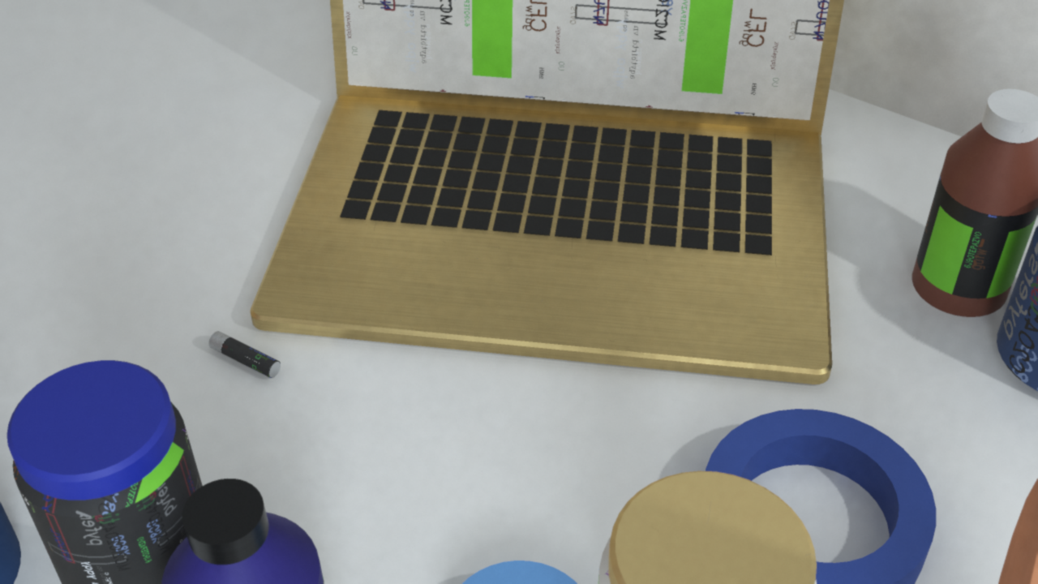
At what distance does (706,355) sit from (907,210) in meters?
0.197

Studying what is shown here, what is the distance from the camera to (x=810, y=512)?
642 millimetres

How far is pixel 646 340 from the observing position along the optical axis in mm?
712

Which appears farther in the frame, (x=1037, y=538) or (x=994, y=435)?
(x=994, y=435)

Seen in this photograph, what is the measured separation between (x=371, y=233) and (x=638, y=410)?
203 millimetres

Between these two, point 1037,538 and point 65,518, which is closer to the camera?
point 1037,538

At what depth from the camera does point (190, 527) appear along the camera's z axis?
18.46 inches

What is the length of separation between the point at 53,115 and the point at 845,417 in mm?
572

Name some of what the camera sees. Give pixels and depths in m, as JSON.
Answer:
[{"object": "jar", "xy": [104, 471], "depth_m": 0.480}, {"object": "battery", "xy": [244, 354], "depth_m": 0.709}]

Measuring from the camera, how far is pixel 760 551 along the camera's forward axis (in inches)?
17.90

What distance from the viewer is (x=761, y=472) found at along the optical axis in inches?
25.94

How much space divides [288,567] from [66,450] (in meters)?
0.095

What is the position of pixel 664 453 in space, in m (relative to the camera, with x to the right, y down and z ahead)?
(0.076, 0.085, 0.670)

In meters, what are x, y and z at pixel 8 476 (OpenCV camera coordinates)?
(-0.264, 0.095, 0.662)

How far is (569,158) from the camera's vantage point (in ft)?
2.718

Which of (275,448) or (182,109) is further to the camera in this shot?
(182,109)

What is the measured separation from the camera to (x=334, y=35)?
2.807ft

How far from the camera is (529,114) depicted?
86.3 centimetres
